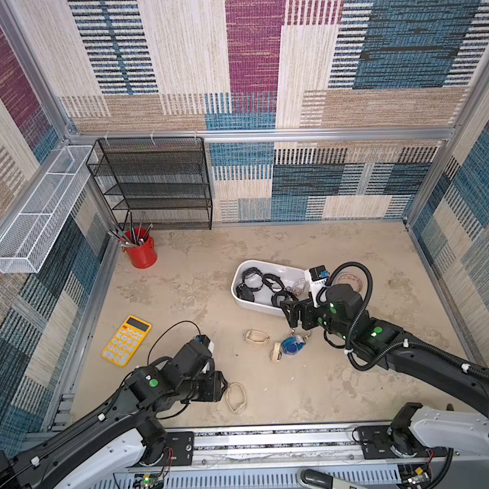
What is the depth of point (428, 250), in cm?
115.8
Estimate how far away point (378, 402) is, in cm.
81.9
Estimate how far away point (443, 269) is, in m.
1.07
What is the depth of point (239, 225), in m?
1.26
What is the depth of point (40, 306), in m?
0.84
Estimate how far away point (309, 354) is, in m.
0.90
